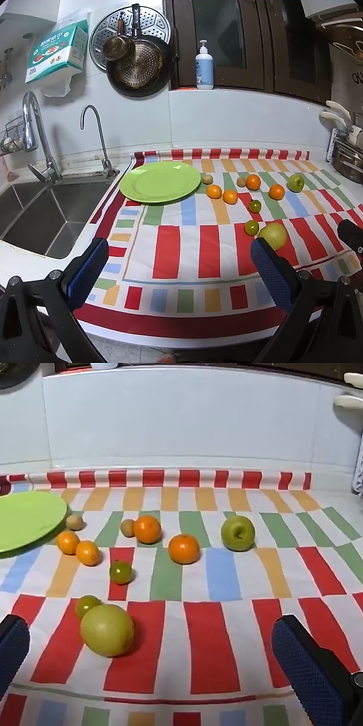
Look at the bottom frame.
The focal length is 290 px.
grip width for the green apple @ (x=237, y=533): 1.9 inches.
distance from the green apple @ (x=237, y=533) to the striped cloth @ (x=213, y=644): 7.0 inches.
